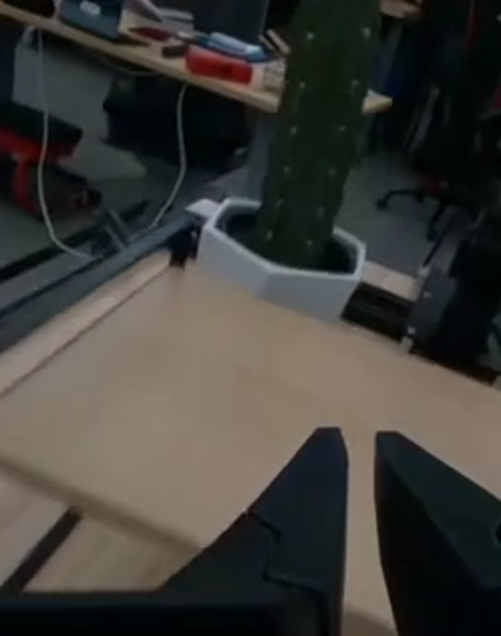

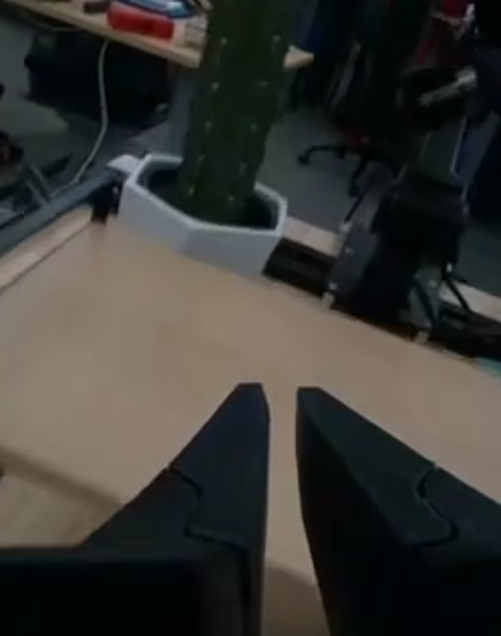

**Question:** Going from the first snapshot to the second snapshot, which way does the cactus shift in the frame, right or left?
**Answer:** Left

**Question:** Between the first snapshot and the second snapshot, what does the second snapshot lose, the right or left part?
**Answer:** Left

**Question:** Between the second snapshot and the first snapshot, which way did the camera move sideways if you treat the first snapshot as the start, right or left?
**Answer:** Right

